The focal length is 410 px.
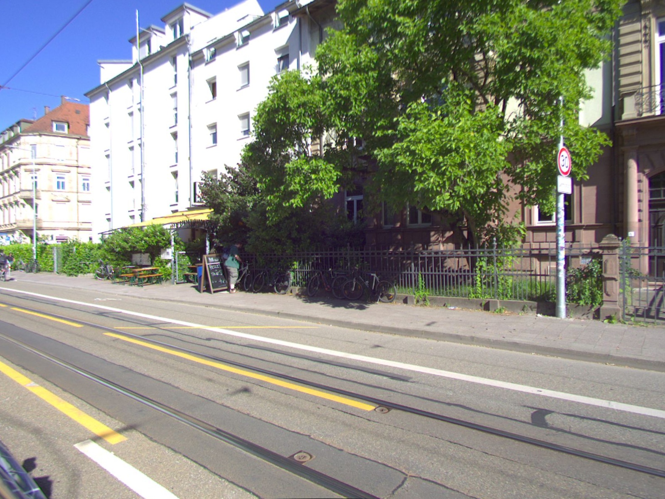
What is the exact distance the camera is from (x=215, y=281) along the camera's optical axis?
15004mm

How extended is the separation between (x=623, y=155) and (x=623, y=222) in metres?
2.03

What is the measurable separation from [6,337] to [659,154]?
55.5 ft

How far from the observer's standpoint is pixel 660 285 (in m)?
12.3

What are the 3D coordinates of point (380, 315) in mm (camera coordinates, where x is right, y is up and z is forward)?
(1132, -1524, 9802)

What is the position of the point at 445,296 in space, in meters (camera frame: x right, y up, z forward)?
(2.98, -1.22, 11.01)

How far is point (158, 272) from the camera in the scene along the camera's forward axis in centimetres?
1902

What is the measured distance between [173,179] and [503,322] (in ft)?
86.8

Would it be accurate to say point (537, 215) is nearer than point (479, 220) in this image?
No

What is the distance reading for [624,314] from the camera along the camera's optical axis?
8228mm

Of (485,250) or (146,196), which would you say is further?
(146,196)

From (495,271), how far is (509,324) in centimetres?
324

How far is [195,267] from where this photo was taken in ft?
62.0

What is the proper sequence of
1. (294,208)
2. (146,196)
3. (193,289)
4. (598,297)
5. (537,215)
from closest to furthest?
(598,297) < (294,208) < (537,215) < (193,289) < (146,196)

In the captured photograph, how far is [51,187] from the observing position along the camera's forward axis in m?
50.6

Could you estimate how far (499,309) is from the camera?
9.65m

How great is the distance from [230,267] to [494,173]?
9.81 m

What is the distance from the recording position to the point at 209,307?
12.4m

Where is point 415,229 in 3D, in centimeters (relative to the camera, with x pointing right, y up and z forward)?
(311, 72, 1563)

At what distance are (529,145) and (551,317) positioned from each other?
146 inches

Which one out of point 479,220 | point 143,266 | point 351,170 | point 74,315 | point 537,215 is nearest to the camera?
point 74,315

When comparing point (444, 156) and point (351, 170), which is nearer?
point (444, 156)

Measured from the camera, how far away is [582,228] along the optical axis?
1383 cm
